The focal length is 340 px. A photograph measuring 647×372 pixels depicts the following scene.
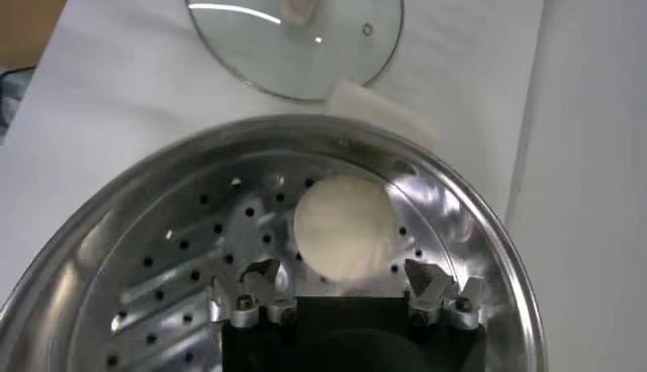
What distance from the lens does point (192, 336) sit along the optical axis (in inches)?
8.72

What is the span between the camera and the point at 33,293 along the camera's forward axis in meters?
0.147

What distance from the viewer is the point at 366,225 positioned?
0.730 ft

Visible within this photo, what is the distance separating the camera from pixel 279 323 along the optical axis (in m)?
0.147

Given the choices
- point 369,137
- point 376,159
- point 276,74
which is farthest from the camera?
point 276,74

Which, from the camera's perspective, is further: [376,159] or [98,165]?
[98,165]

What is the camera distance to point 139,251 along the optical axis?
21.7 centimetres

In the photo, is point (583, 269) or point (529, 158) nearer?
point (583, 269)

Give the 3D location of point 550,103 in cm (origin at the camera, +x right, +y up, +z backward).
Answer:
(32.3, 12.5, -48.1)

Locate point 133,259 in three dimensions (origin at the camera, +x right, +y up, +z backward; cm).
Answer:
(-12.5, -4.5, -21.6)

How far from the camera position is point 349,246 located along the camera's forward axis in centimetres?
22.3

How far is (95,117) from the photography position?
36.2 centimetres

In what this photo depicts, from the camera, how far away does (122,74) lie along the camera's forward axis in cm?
37.3

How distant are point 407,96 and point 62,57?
411 millimetres

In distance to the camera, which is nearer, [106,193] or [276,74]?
[106,193]

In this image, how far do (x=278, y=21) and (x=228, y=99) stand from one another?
0.120m

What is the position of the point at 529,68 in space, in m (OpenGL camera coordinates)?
(0.315, 0.190, -0.519)

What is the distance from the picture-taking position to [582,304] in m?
0.359

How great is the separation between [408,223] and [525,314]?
97 millimetres

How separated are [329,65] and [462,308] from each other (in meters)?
0.356

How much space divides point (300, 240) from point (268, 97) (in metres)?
0.238

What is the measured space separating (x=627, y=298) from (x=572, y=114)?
9.37 inches

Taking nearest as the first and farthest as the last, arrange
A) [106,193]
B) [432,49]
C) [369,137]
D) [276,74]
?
[106,193] → [369,137] → [276,74] → [432,49]
